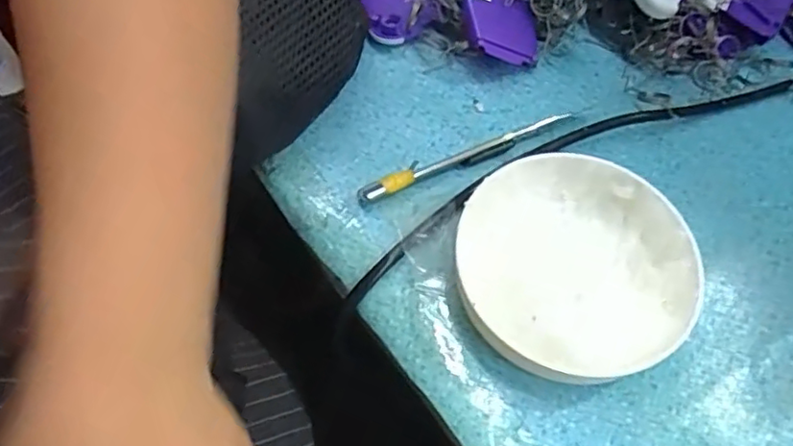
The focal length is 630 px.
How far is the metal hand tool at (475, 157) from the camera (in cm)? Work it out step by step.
Edge pixels: (357, 197), (572, 115)
True size across the line of sight ≈ 12.0 cm
Apparent size = √((572 - 357)² + (197 - 115)²) = 230 px
Distance from the camera = focal length × true size / apparent size = 630 × 12.0 / 230 = 32.9 cm
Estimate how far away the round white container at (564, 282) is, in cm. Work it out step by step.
Edge pixels: (456, 267), (703, 267)
True size across the line of sight ≈ 11.3 cm
Apparent size = 703 - 456 = 247 px
Distance from the camera = focal length × true size / apparent size = 630 × 11.3 / 247 = 28.8 cm
